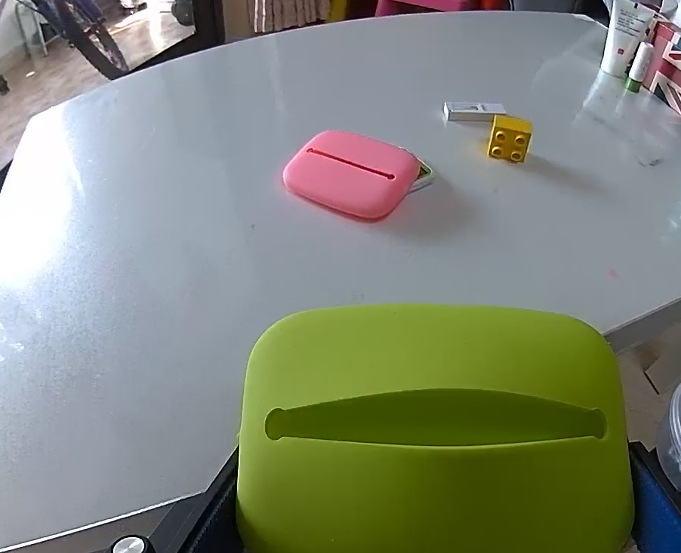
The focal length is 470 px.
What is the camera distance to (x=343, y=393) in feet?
0.31

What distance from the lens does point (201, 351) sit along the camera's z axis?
267 millimetres

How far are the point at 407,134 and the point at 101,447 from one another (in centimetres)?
33.4

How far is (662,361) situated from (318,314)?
2.518ft

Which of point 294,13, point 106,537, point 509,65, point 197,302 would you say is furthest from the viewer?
point 294,13

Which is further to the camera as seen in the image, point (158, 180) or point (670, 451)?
point (158, 180)

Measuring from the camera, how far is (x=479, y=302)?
275 millimetres

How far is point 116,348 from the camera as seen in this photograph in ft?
0.90

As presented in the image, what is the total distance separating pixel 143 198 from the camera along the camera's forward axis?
0.36 metres

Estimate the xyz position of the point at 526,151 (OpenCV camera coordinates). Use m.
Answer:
(0.149, -0.107, 0.352)

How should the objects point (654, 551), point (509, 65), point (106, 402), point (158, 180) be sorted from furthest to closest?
1. point (509, 65)
2. point (158, 180)
3. point (106, 402)
4. point (654, 551)

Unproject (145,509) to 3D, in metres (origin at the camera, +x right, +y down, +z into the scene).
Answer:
(-0.111, 0.117, 0.210)

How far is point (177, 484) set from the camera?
0.716ft

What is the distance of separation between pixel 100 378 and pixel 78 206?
18.6 centimetres

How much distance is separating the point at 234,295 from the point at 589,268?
0.784ft

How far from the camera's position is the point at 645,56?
0.42m

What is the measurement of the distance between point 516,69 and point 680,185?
23.6 centimetres

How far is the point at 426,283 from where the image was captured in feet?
0.94

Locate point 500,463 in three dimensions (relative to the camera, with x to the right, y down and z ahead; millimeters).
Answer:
(31, 37, 81)

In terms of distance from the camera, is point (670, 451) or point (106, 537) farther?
point (106, 537)

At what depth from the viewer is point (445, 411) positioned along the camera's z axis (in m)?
0.09

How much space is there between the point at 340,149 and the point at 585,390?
0.29 metres

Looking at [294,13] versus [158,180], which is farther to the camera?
[294,13]
